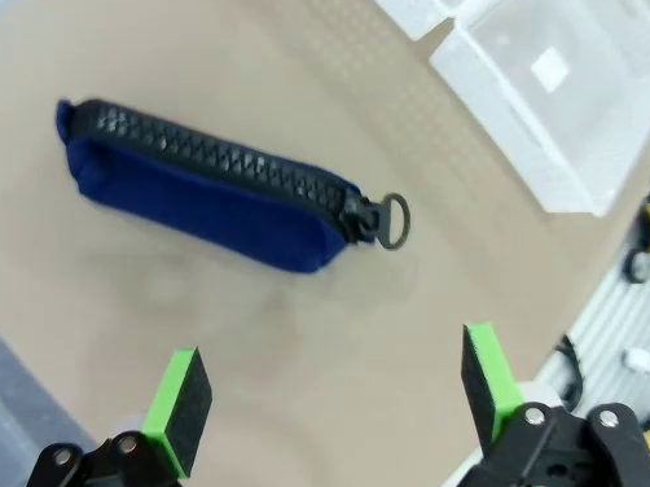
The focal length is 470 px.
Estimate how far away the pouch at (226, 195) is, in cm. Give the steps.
Physical size ≈ 23.6 cm
Edge pixels: (65, 145), (396, 248)
Size in pixels = √((396 - 65)² + (248 - 145)²) = 347 px
Distance from the camera = focal length · physical size / size in pixels = 470 · 23.6 / 347 = 32.0 cm
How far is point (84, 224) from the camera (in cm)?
34.1
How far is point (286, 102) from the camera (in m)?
0.381
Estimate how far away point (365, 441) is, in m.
0.364
